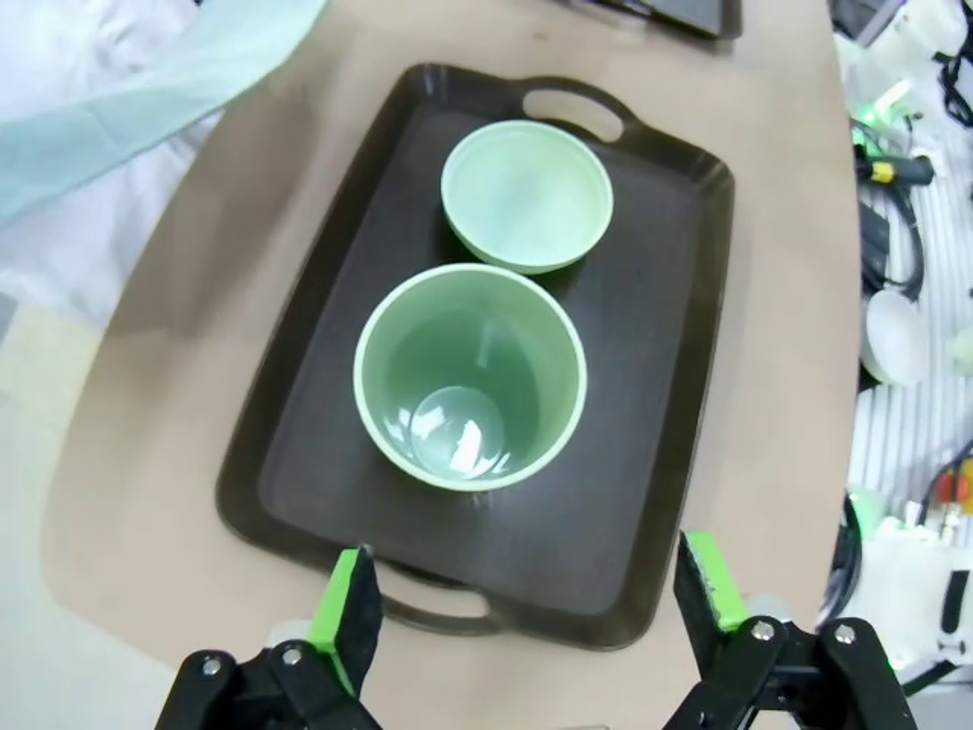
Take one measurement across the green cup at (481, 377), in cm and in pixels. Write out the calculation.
Real size ≈ 8.6 cm
Edge pixels: (353, 377), (586, 377)
Apparent size = 586 − 353 = 233 px
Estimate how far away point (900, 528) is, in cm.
47.8
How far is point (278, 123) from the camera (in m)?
0.412
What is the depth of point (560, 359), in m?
0.226
